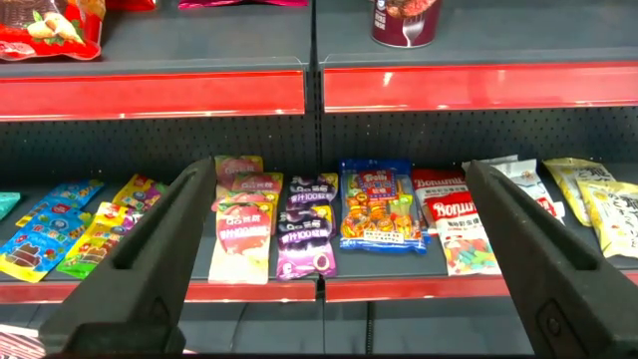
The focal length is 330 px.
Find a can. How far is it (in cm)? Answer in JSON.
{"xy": [404, 18], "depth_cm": 30.6}
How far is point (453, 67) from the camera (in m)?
0.293
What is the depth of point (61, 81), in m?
0.307
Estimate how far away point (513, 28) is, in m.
0.342
